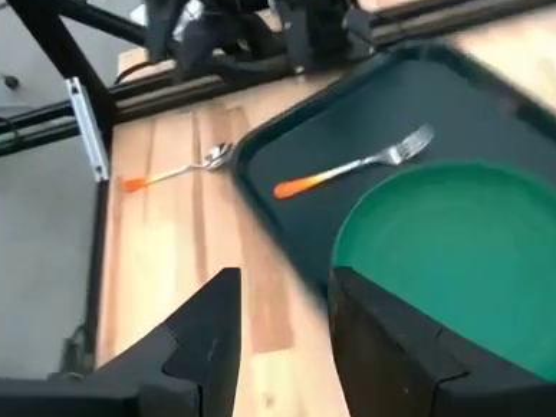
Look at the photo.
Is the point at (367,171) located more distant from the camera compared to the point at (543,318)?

Yes.

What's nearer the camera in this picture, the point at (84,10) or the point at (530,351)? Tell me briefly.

The point at (530,351) sits closer.

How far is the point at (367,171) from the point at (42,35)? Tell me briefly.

Approximately 45.5 cm.

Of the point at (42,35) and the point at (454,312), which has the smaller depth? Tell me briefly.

The point at (454,312) is nearer.

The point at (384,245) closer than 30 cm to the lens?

No.

